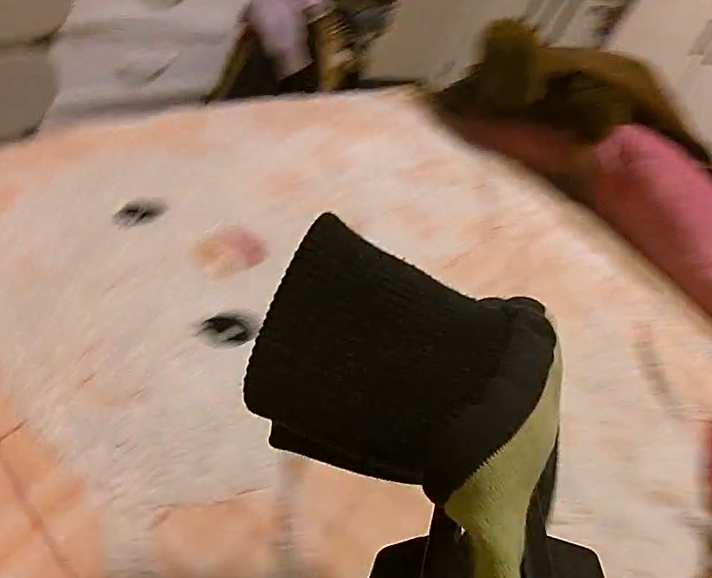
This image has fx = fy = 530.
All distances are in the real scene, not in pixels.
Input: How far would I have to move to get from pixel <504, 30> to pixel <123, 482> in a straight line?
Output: 0.802 m.
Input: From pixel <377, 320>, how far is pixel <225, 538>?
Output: 0.160 m.
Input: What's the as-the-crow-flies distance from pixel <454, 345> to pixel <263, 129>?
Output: 0.507 m.
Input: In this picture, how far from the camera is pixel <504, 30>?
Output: 0.753 m.
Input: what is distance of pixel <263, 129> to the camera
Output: 0.541 m.
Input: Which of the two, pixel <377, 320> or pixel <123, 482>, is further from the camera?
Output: Pixel <123, 482>.
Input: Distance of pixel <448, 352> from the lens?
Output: 0.080 m.
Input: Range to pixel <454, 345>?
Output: 0.081 m.
